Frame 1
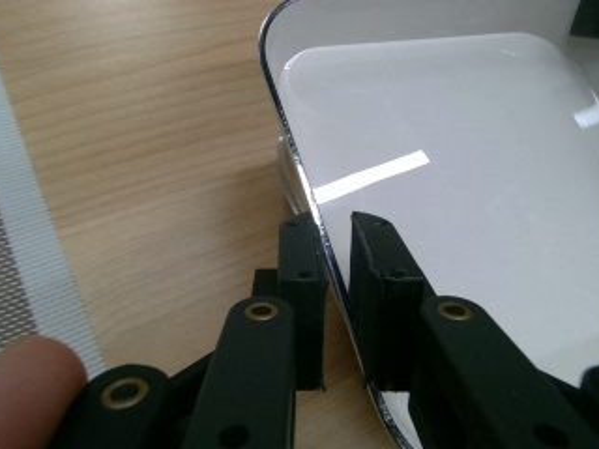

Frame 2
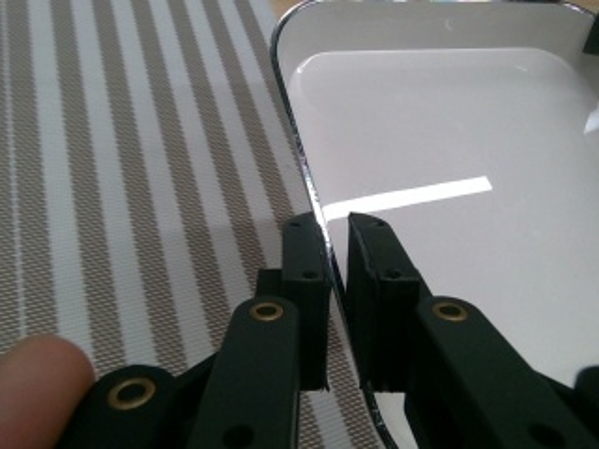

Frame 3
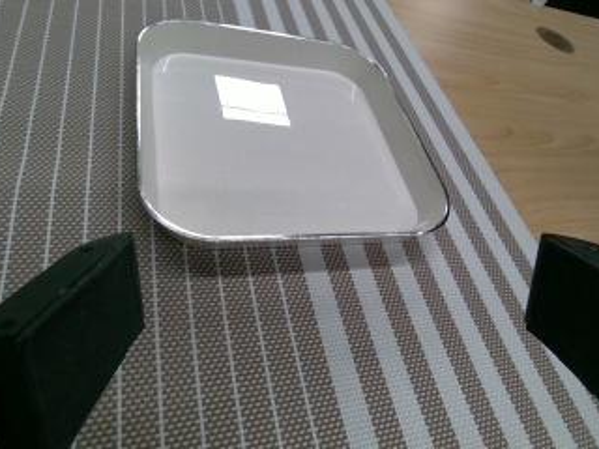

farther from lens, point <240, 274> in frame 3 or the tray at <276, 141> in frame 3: the tray at <276, 141> in frame 3
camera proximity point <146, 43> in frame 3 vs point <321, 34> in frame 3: point <146, 43> in frame 3
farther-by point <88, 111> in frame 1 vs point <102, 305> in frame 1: 30 mm
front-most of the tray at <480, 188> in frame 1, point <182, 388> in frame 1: point <182, 388> in frame 1
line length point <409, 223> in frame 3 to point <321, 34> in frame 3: 174 mm
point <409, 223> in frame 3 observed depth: 217 mm
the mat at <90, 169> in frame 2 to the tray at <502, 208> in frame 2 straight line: 186 mm
